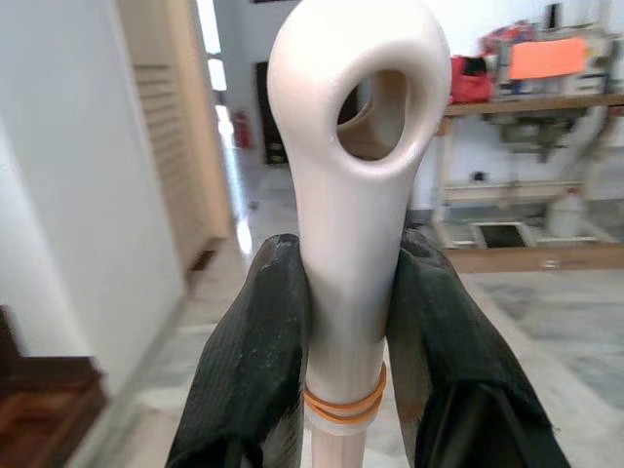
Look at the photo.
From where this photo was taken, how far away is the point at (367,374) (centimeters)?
Roughly 9.8 centimetres.
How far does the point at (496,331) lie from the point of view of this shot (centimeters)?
Roughly 6.8 centimetres.
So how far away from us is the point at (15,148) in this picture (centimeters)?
Roughly 88.8 centimetres.
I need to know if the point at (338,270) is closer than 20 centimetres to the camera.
Yes.
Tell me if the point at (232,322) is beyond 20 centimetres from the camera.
No.
